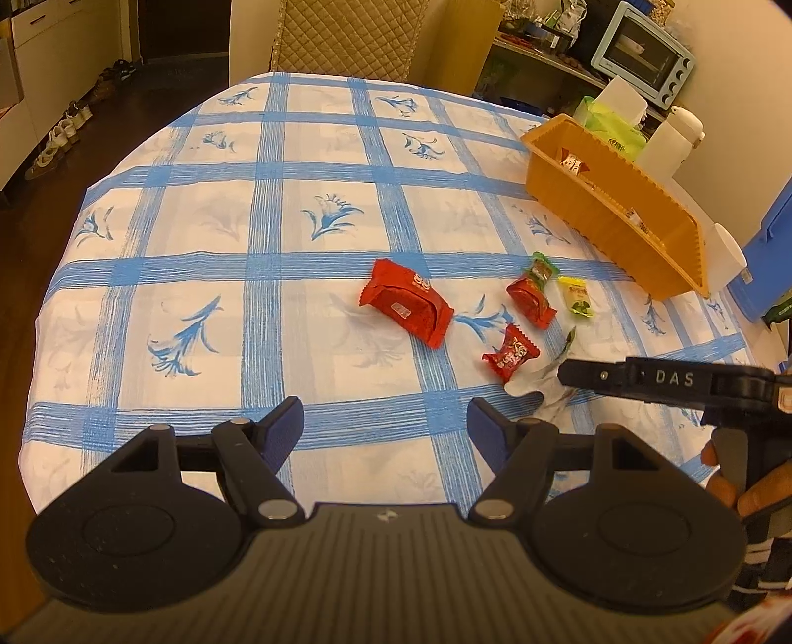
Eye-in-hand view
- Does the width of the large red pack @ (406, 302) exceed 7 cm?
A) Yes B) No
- B
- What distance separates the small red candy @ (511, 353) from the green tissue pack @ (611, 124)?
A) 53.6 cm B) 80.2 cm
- A
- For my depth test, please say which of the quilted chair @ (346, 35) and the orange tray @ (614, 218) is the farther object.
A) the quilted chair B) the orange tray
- A
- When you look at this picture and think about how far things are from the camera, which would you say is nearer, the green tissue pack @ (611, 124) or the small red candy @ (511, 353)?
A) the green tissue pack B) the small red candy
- B
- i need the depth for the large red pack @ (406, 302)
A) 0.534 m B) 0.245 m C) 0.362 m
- B
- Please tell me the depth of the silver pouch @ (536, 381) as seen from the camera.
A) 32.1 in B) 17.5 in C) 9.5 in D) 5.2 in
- C
